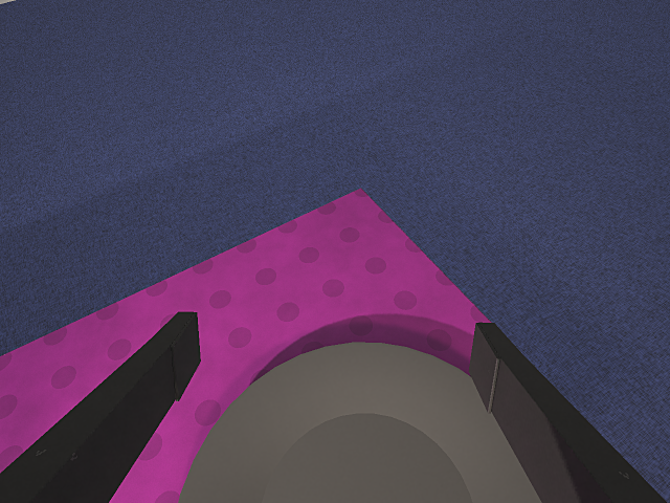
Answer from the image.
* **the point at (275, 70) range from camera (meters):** 2.53
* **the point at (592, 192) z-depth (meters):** 1.76
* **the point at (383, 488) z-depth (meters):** 0.33
